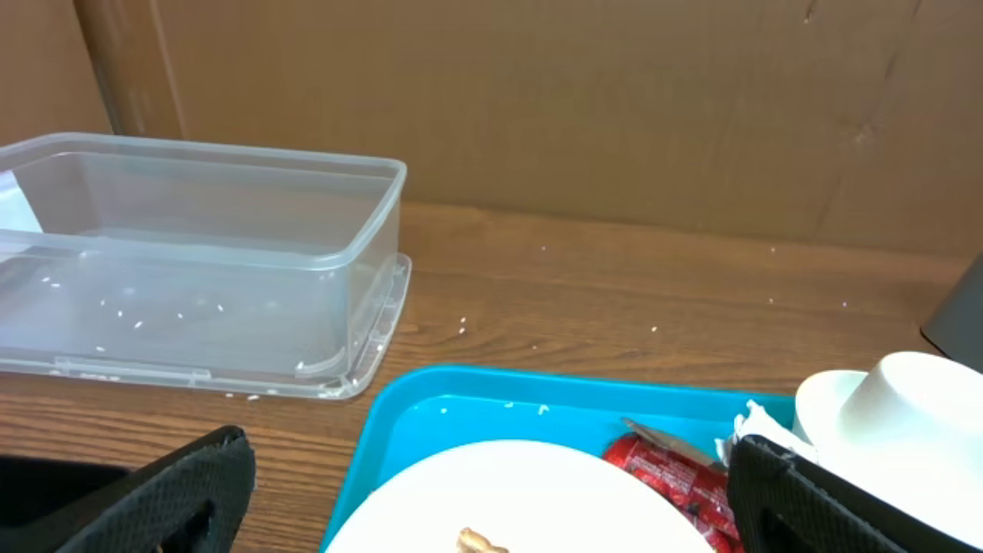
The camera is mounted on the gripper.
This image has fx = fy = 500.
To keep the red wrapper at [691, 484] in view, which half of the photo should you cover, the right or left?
left

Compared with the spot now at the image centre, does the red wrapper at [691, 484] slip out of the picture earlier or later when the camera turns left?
earlier

